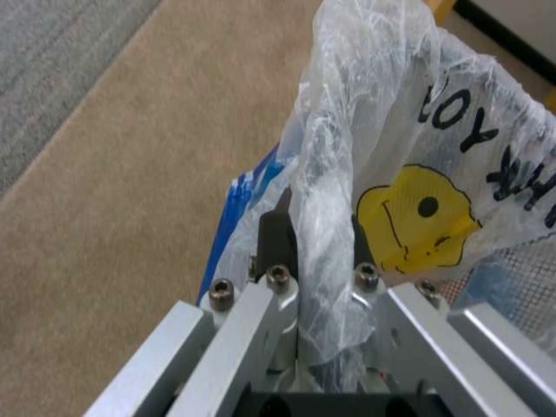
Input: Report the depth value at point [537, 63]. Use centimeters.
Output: roughly 112.1 cm
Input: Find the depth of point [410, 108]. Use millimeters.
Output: roughly 166 mm
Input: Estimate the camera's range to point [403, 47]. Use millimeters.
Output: roughly 139 mm
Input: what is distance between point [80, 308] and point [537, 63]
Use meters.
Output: roughly 1.593 m
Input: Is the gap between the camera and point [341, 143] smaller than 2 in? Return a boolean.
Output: false
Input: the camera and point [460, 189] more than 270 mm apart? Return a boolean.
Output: false
